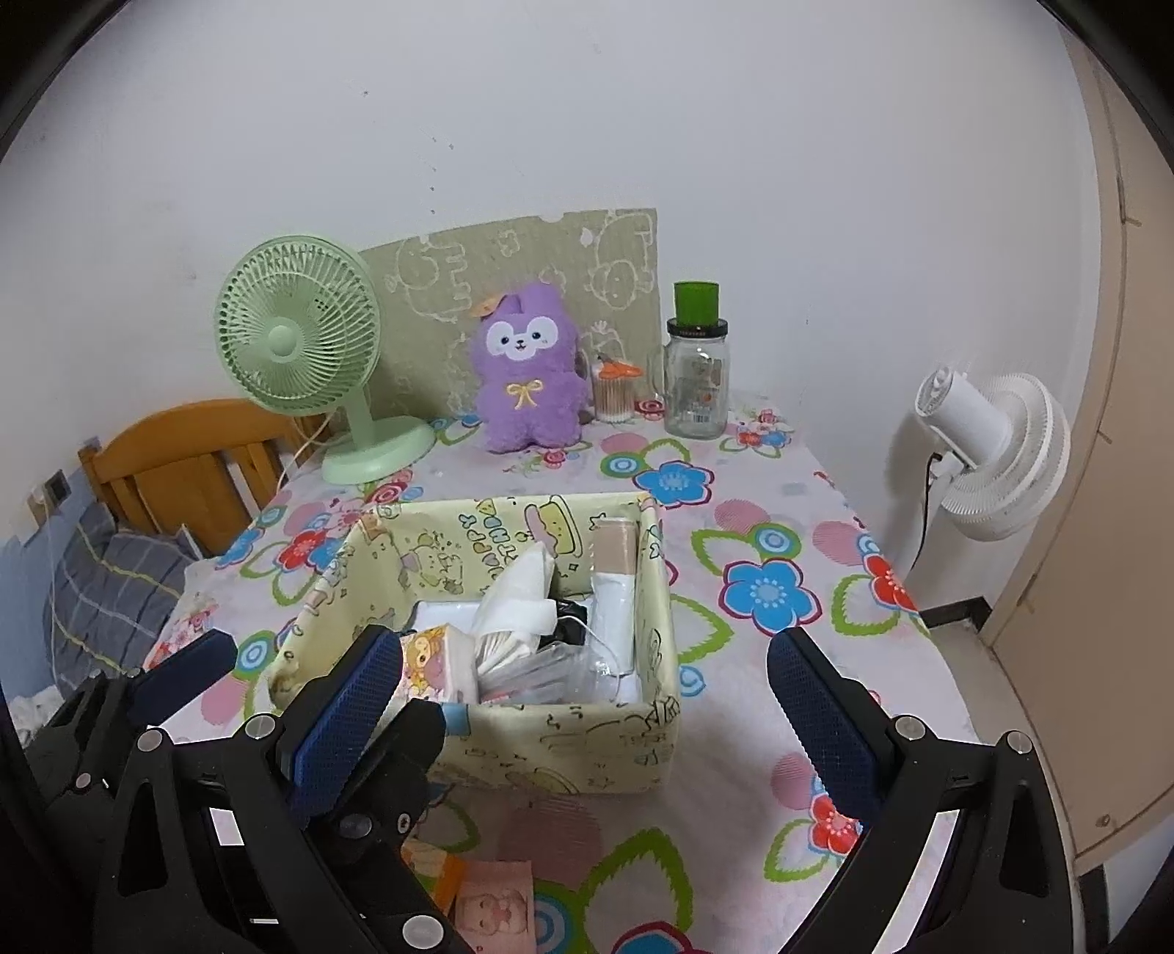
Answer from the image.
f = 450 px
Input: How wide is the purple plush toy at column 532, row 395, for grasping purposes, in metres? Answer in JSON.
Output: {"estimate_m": 0.12}
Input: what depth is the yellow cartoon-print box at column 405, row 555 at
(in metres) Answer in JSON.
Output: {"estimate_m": 0.30}
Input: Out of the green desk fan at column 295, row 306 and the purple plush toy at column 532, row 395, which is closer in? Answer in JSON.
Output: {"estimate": "green desk fan"}
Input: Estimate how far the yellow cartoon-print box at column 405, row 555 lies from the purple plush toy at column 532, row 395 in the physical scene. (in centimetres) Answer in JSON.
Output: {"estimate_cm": 28}
